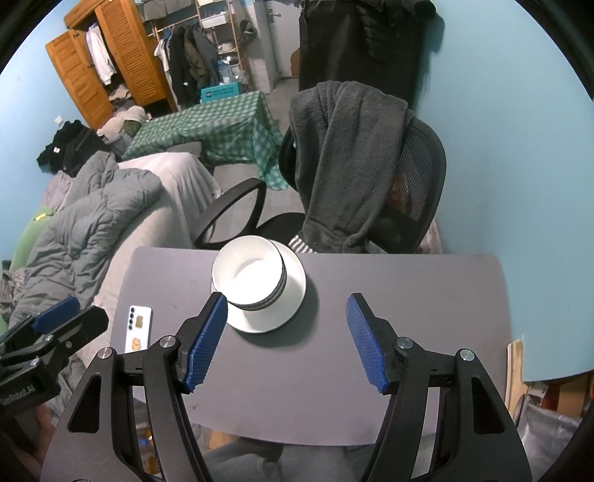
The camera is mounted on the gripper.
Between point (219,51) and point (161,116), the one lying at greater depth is point (161,116).
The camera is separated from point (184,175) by 39 in.
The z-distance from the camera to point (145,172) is 33 in.
